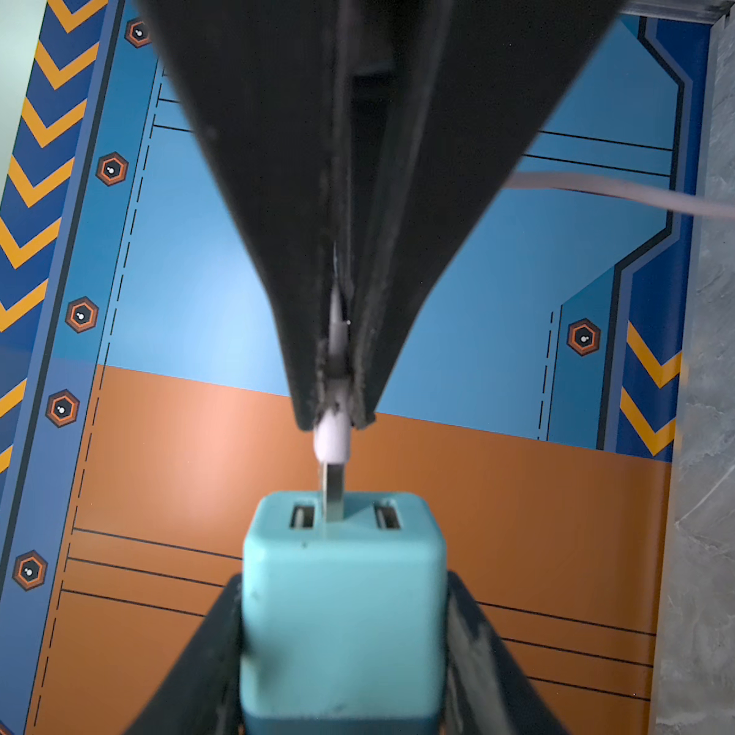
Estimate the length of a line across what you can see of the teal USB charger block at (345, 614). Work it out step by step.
Physical size ≈ 3.8 cm
Edges: (241, 613), (444, 615)
Size in pixels = sqrt((444 - 241)^2 + (615 - 613)^2) = 203 px
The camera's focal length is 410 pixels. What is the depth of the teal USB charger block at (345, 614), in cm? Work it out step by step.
Depth = focal length * physical size / size in pixels = 410 * 3.8 / 203 = 7.7 cm
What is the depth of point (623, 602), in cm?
52.0
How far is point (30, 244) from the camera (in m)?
0.571
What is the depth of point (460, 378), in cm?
54.8
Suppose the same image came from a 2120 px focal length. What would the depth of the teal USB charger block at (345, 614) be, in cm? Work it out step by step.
Depth = focal length * physical size / size in pixels = 2120 * 3.8 / 203 = 39.7 cm
